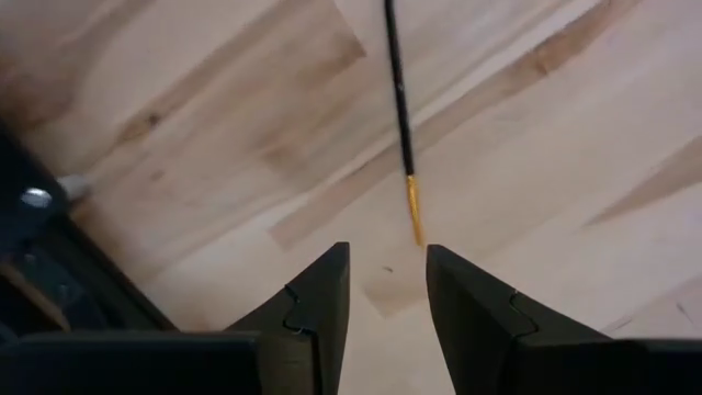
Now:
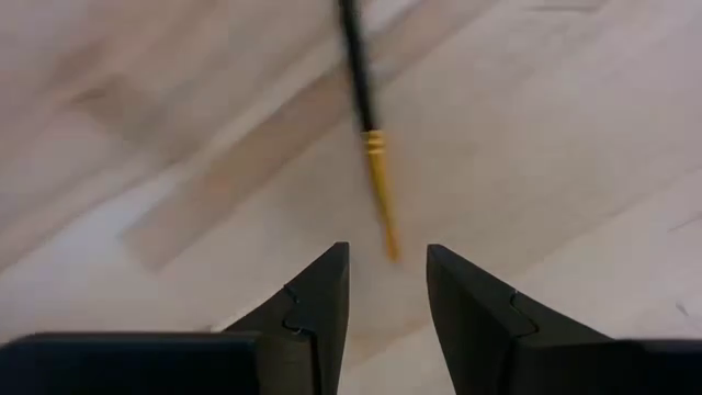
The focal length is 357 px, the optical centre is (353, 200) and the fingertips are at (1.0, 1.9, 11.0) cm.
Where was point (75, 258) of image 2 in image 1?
[240, 244]
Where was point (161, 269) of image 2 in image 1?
[287, 250]
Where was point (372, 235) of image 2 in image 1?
[406, 231]
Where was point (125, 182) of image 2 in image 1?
[277, 200]
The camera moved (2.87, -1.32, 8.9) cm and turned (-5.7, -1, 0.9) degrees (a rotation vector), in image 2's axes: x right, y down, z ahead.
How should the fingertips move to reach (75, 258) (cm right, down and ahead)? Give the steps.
Match in image 1: (240, 244)
Lens distortion: small
Corrected for the turn = (240, 244) rotated by (5.7, 1, -0.9) degrees = (248, 210)
Disparity in x = 248 − 75 = 173 px
Pixels from centre = 248 − 353 = -105 px
Depth = (focal length × move right − pixels from centre × move ahead) / disparity = (357 × 2.87 − (-105) × 8.9) / 173 = (1024.59 − (-934.5)) / 173 = 1959.09 / 173 = 11.3 cm
Right of the camera = (x − centre x) × depth / focal length = (75 − 353) × 11.3 / 357 = -8.8 cm
Down from the camera = (y − centre y) × depth / focal length = (258 − 200) × 11.3 / 357 = 1.8 cm
From the fingertips = (right, down, depth) − fingertips = (-8.8, 1.8, 11.3) − (1.0, 1.9, 11.0) = (-9.8, -0.1, 0.3) cm
Would closing now pinch that exact spot? no
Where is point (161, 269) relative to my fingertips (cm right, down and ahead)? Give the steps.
Match in image 1: (287, 250)
Lens distortion: small
Corrected for the turn = (287, 250) rotated by (5.7, 1, -0.9) degrees = (294, 215)
Disparity in x = 294 − 161 = 133 px
Pixels from centre = 294 − 353 = -59 px
Depth = (focal length × move right − pixels from centre × move ahead) / disparity = (357 × 2.87 − (-59) × 8.9) / 133 = (1024.59 − (-525.1)) / 133 = 1549.69 / 133 = 11.7 cm
Right of the camera = (x − centre x) × depth / focal length = (161 − 353) × 11.7 / 357 = -6.3 cm
Down from the camera = (y − centre y) × depth / focal length = (269 − 200) × 11.7 / 357 = 2.3 cm
From the fingertips = (right, down, depth) − fingertips = (-6.3, 2.3, 11.7) − (1.0, 1.9, 11.0) = (-7.3, 0.4, 0.7) cm
Would closing now pinch that exact spot? no
